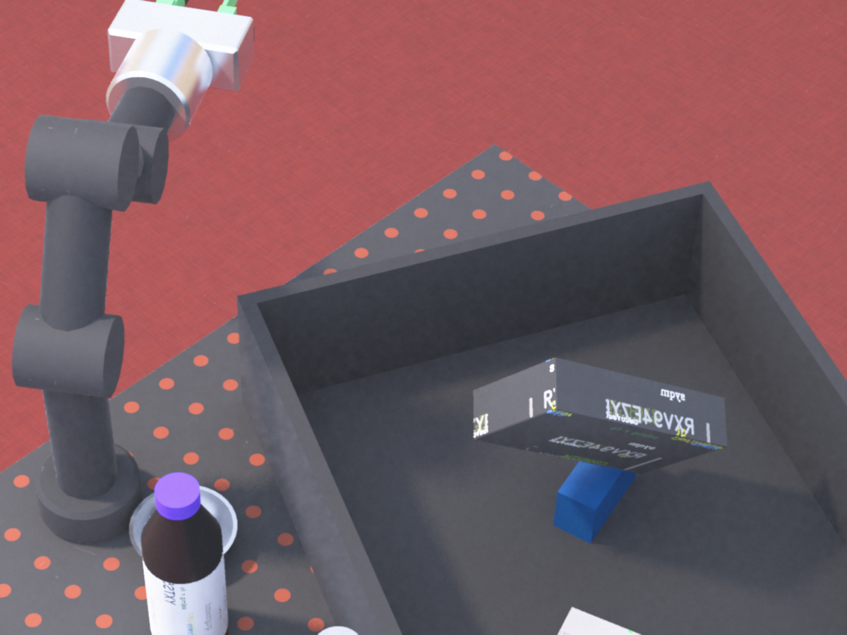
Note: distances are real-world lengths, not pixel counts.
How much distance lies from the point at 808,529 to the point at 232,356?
1.579 ft

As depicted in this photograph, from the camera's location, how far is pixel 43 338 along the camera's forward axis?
1.389 meters

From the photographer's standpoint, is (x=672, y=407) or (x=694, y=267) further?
(x=694, y=267)

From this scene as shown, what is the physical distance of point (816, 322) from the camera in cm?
300.4

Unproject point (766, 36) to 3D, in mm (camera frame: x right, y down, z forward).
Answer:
(589, -483, 3467)

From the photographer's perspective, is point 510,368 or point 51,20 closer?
point 510,368

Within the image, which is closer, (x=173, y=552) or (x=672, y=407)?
(x=173, y=552)

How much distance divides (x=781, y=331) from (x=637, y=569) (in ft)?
0.706

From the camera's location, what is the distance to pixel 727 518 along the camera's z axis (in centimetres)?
154.9

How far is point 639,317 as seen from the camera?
169.2 cm

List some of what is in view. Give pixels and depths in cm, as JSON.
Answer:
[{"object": "box", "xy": [598, 417], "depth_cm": 139.7}, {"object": "block", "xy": [589, 499], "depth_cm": 150.5}]

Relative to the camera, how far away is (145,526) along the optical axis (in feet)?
4.507

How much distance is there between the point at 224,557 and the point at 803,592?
17.04 inches

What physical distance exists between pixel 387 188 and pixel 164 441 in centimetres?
162.2

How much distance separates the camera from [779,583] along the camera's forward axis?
1.509m

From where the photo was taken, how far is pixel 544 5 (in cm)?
350.7

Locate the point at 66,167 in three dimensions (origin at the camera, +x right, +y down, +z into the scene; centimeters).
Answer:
(-24.0, -10.1, 136.0)

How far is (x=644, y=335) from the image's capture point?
66.07 inches
